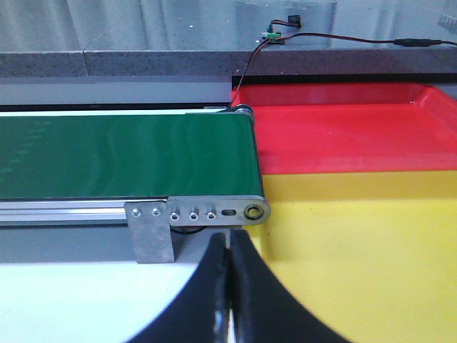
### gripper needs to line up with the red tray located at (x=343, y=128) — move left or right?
right

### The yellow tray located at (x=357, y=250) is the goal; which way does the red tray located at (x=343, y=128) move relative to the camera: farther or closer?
closer

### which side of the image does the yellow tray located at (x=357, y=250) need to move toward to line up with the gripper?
left

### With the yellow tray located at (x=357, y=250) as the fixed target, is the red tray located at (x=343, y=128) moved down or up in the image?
down

